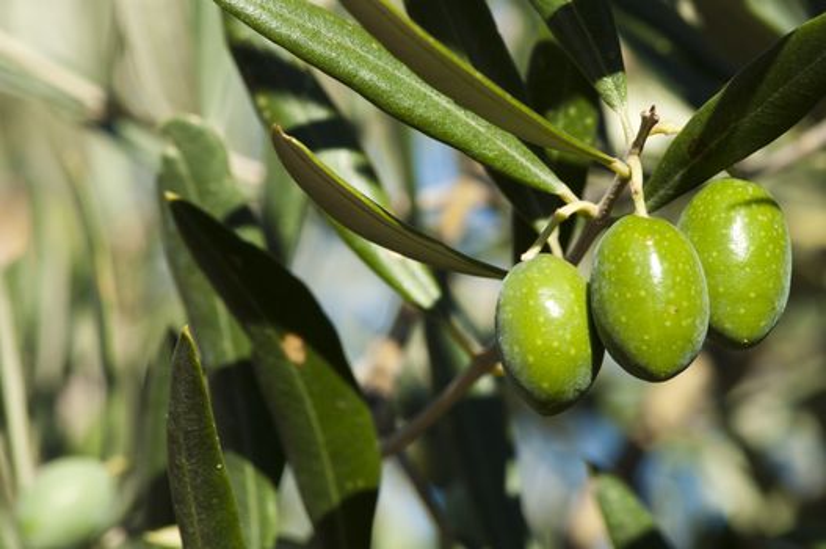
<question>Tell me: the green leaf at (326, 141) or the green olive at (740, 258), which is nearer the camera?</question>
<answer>green olive</answer>
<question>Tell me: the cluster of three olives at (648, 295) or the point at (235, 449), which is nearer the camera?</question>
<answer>cluster of three olives at (648, 295)</answer>
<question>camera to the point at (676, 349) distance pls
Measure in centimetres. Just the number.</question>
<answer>26.0</answer>
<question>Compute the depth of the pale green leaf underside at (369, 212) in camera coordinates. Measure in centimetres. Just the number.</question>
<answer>27.8</answer>
